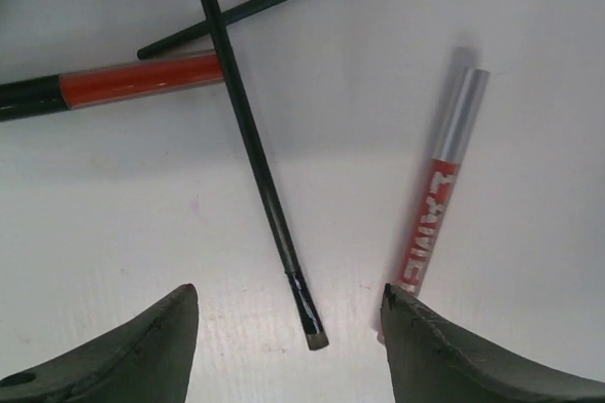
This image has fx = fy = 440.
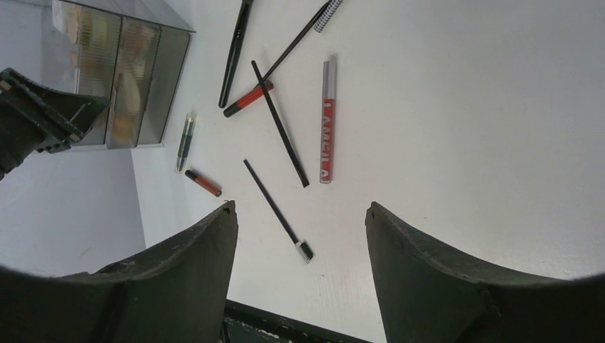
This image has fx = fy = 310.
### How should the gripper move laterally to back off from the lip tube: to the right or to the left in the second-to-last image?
Right.

